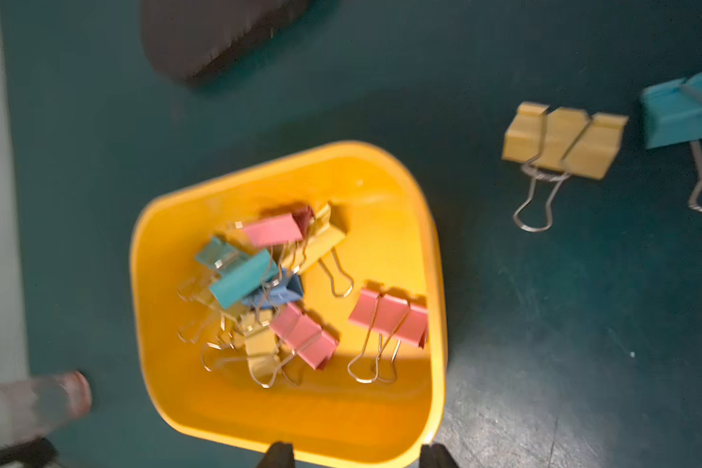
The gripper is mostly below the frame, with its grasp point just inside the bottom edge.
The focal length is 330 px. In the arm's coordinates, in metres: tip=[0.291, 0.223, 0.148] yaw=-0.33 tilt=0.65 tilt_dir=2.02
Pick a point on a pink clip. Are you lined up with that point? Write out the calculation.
Pink clip: at (412, 331)
Going straight down, the gripper lands at: (447, 357)
Error right in the picture: about -0.021 m
Error up in the picture: about 0.016 m
Picture right, in the arm's axes = (cos(yaw), sin(yaw)) = (cos(-0.33), sin(-0.33)) = (0.946, -0.324)
Picture up, in the arm's axes = (-sin(yaw), cos(yaw)) = (0.324, 0.946)
Move = error right * picture right + error up * picture up = -0.021 * (0.946, -0.324) + 0.016 * (0.324, 0.946) = (-0.015, 0.022) m
New position = tip + move = (0.291, 0.223) + (-0.015, 0.022) = (0.276, 0.245) m
Distance to move = sqrt((-0.015)^2 + 0.022^2) = 0.027 m
Lined up (within 0.02 m)? 0.027 >= 0.02, so no
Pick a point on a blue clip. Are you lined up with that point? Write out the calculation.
Blue clip: at (286, 293)
Going straight down, the gripper lands at: (447, 357)
Error right in the picture: about -0.122 m
Error up in the picture: about 0.036 m
Picture right, in the arm's axes = (cos(yaw), sin(yaw)) = (cos(-0.33), sin(-0.33)) = (0.946, -0.324)
Picture up, in the arm's axes = (-sin(yaw), cos(yaw)) = (0.324, 0.946)
Move = error right * picture right + error up * picture up = -0.122 * (0.946, -0.324) + 0.036 * (0.324, 0.946) = (-0.104, 0.074) m
New position = tip + move = (0.291, 0.223) + (-0.104, 0.074) = (0.187, 0.297) m
Distance to move = sqrt((-0.104)^2 + 0.074^2) = 0.128 m
Lined up (within 0.02 m)? 0.128 >= 0.02, so no
